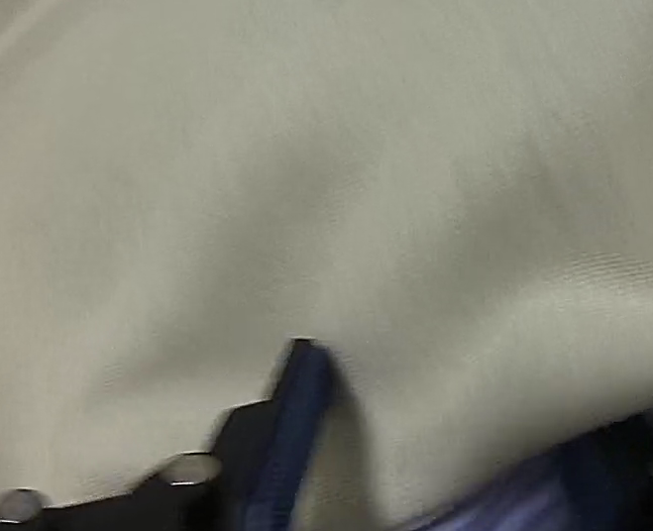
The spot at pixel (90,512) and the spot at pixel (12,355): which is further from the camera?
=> the spot at pixel (12,355)
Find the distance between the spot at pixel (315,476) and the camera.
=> 0.107 meters
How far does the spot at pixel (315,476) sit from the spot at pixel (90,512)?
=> 0.044 meters
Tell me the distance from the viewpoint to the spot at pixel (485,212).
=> 0.091 meters
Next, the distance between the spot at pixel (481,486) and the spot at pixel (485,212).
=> 0.045 meters
